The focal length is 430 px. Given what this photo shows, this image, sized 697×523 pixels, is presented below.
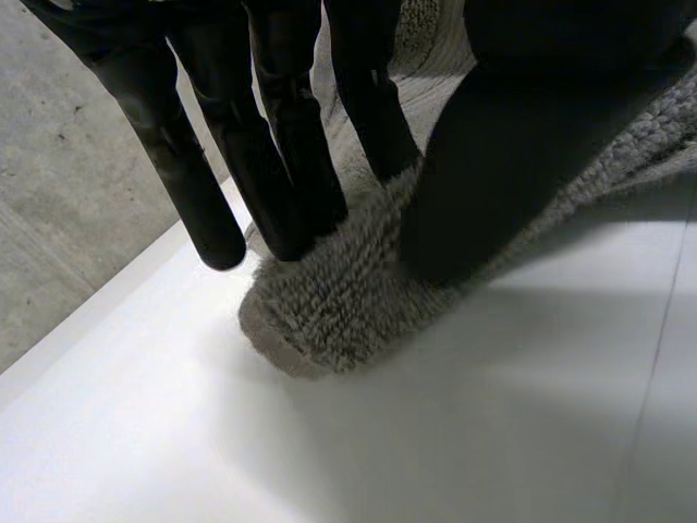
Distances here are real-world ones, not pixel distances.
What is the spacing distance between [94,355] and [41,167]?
29.5 cm

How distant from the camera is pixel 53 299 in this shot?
47.0cm

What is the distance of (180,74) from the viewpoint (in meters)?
0.56

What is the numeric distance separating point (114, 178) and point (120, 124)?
6.7 cm

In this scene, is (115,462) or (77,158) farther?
(77,158)

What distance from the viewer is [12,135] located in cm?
45.0

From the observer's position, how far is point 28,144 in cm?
45.9

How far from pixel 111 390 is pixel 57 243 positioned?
334mm

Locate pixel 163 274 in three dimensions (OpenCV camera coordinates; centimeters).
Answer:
(-15.7, 0.7, 36.1)

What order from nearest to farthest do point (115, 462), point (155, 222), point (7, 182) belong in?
point (115, 462) < point (7, 182) < point (155, 222)

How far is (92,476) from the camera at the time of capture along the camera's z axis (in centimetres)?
16.7

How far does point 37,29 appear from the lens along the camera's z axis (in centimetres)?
46.6

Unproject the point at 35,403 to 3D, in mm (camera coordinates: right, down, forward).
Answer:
(-209, 92, 282)

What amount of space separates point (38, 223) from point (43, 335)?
0.12m

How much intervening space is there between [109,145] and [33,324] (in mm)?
221

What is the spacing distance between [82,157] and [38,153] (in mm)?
41

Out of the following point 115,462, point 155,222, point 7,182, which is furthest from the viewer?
point 155,222

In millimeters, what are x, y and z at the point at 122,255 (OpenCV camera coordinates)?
(-276, -12, 518)

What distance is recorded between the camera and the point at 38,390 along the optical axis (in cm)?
30.3

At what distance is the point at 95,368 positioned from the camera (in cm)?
26.5

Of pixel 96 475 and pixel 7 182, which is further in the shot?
pixel 7 182

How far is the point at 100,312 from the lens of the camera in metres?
0.39
